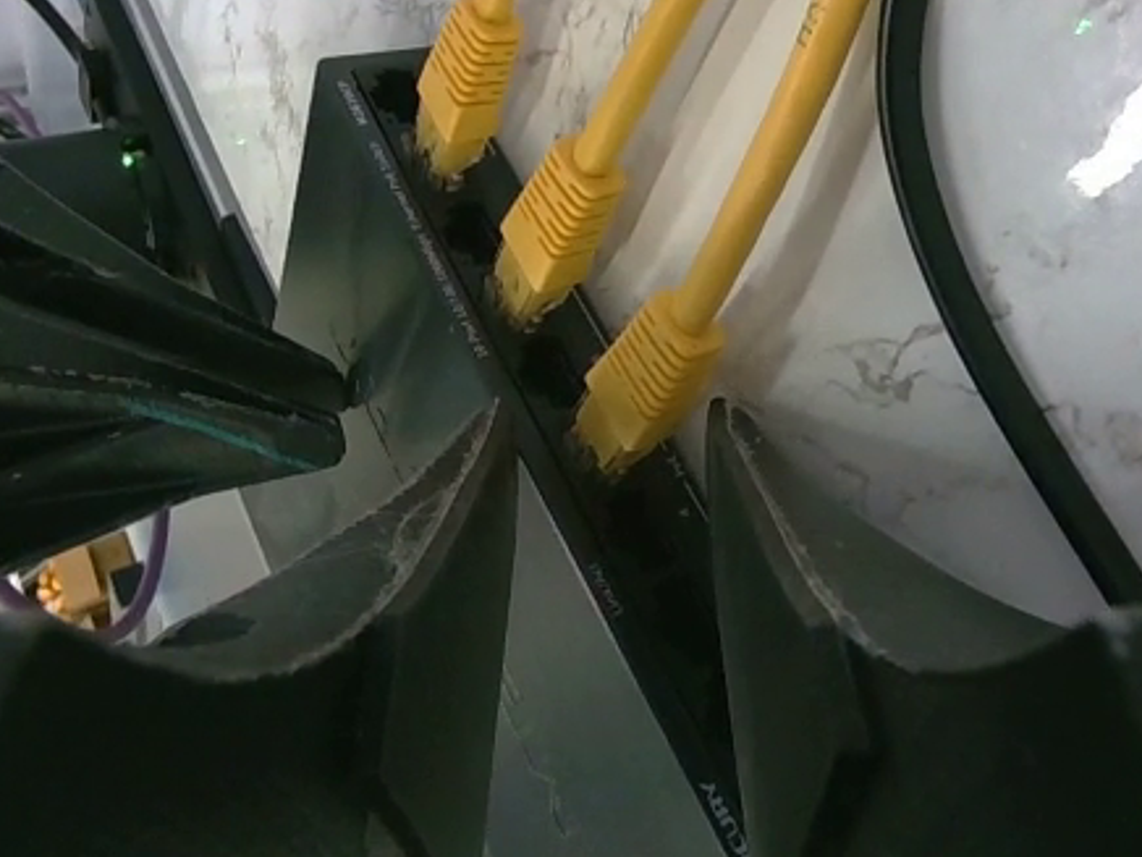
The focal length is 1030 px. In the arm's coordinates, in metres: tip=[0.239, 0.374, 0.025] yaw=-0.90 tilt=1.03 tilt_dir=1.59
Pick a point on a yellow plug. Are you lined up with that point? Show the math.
Yellow plug: at (648, 378)
Spot straight below the gripper: (612, 430)
Gap right in the image ~ 0.007 m
Gap up in the image ~ 0.011 m
Image right, in the arm's axes = (cos(yaw), sin(yaw)) = (cos(-0.90), sin(-0.90)) = (0.622, -0.783)
Image up, in the arm's axes = (-sin(yaw), cos(yaw)) = (0.783, 0.622)
Move = gap right * image right + gap up * image up = 0.007 * (0.622, -0.783) + 0.011 * (0.783, 0.622) = (0.013, 0.001) m
Goal = tip + move = (0.239, 0.374) + (0.013, 0.001) = (0.252, 0.375) m
Length of the move = sqrt(0.013**2 + 0.001**2) = 0.013 m
Lined up (within 0.02 m)? 0.013 < 0.02, so yes
